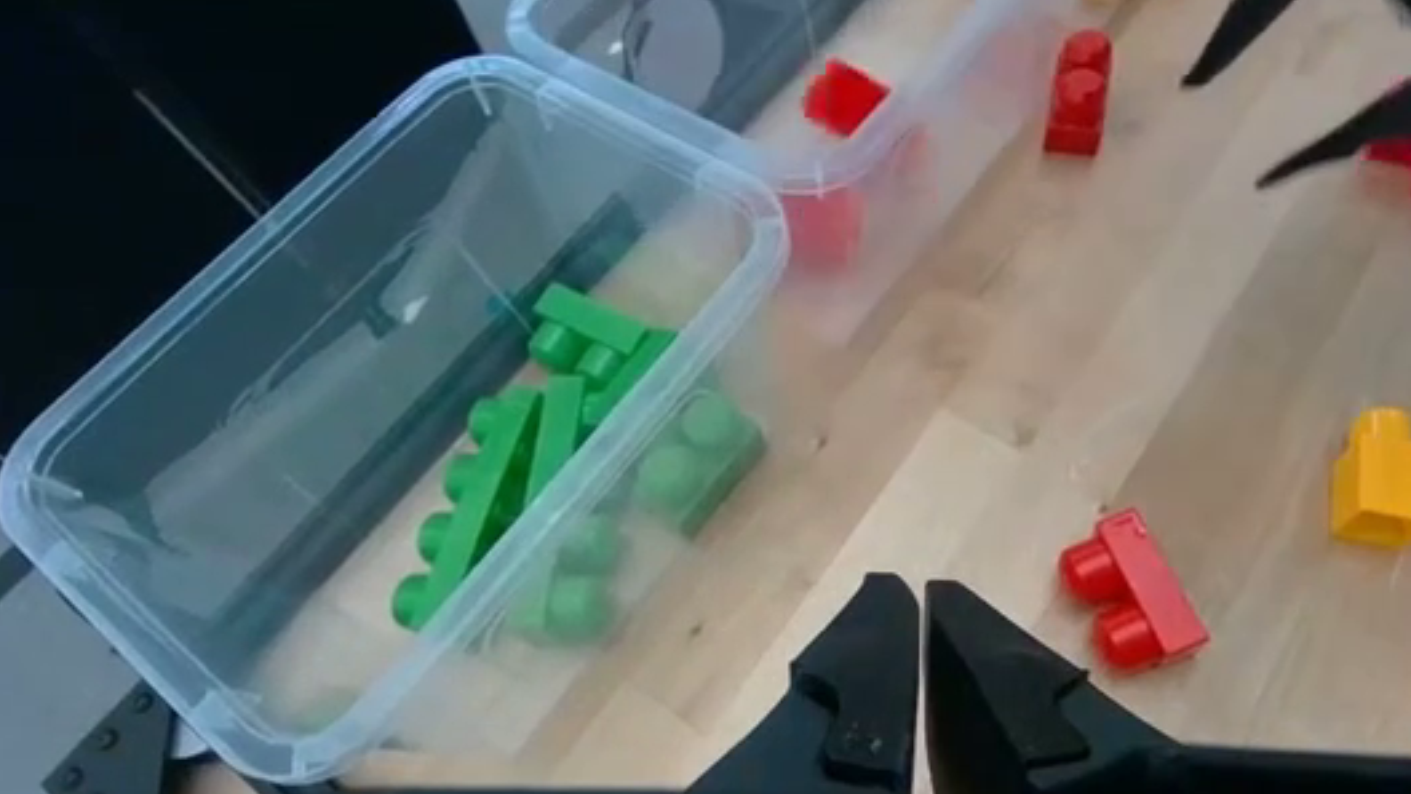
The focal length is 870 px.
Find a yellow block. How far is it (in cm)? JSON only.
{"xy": [1388, 461], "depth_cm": 36.5}
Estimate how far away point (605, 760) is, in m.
0.384
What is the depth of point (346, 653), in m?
0.416
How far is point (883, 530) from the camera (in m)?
0.413
